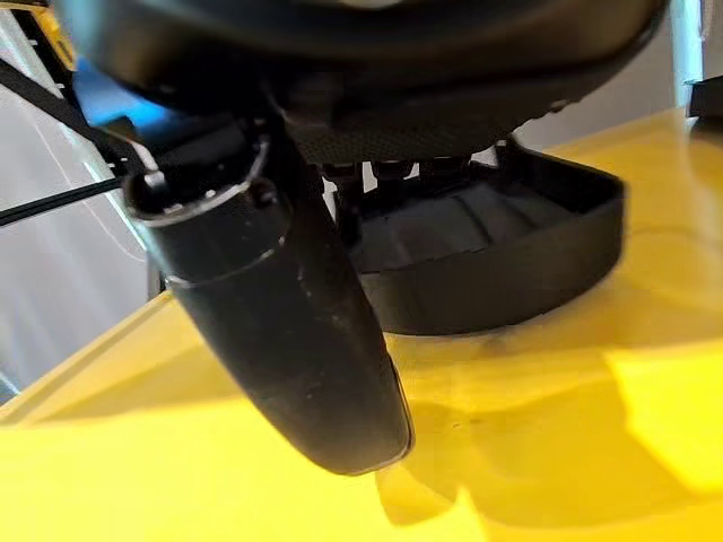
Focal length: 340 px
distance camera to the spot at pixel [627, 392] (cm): 11.1
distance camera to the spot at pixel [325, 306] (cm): 6.3
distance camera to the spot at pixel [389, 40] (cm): 4.3
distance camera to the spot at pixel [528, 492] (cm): 9.6
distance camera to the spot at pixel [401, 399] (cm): 8.1
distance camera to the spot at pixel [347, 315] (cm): 6.6
